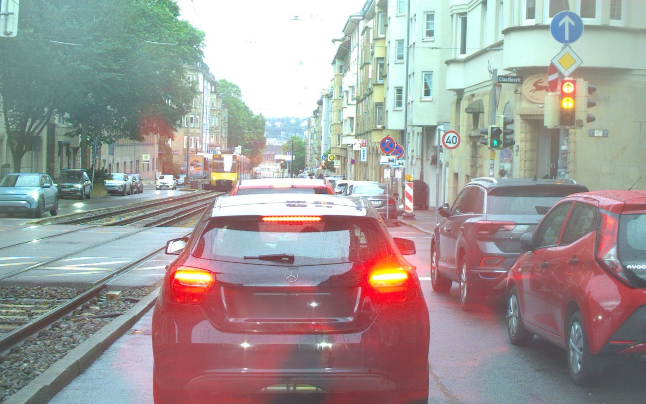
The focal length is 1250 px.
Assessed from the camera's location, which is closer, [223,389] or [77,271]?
[223,389]

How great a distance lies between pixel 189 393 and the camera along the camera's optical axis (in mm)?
7510

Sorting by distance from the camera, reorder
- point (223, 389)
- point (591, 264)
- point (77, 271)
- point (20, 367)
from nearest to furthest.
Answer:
point (223, 389)
point (591, 264)
point (20, 367)
point (77, 271)

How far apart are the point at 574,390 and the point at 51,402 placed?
381 cm

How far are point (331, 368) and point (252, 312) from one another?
58 centimetres

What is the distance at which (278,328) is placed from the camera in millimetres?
7527

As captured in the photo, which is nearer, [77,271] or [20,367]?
[20,367]

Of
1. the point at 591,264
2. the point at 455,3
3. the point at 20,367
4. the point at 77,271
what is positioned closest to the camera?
the point at 591,264

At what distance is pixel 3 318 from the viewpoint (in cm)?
1436

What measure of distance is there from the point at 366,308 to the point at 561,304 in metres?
2.98

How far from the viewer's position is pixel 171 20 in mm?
75223

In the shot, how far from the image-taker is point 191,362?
7567 mm

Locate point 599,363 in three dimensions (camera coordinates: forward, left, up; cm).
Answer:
(915, -202, -117)

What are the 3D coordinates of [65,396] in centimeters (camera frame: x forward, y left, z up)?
(879, 182, -136)

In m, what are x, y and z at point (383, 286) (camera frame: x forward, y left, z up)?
(7.61, -0.37, -0.51)

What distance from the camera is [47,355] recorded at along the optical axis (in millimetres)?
10757

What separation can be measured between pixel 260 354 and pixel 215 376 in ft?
1.01

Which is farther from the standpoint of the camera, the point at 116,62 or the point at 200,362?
the point at 116,62

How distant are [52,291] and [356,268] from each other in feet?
32.4

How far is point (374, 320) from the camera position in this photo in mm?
7567

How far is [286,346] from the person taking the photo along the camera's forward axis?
24.7 ft

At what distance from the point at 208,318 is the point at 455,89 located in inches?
1964

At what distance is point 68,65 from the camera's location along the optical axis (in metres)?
54.1
